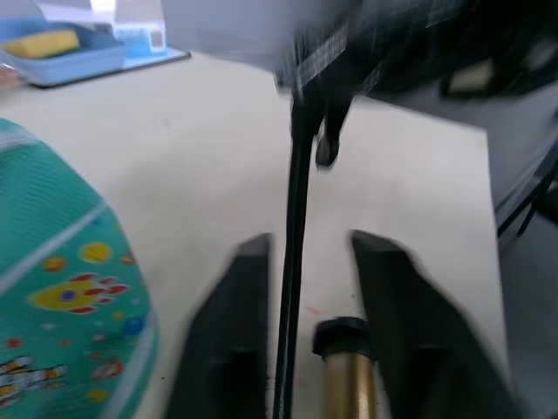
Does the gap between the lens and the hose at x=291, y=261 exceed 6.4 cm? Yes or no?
yes
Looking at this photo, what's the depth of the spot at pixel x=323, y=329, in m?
around 0.202 m
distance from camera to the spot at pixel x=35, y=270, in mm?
around 134 mm
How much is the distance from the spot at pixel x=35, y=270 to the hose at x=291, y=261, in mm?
around 102 mm
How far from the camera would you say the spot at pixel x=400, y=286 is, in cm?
around 7.3 cm
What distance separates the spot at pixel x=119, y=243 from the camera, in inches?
around 6.7 in
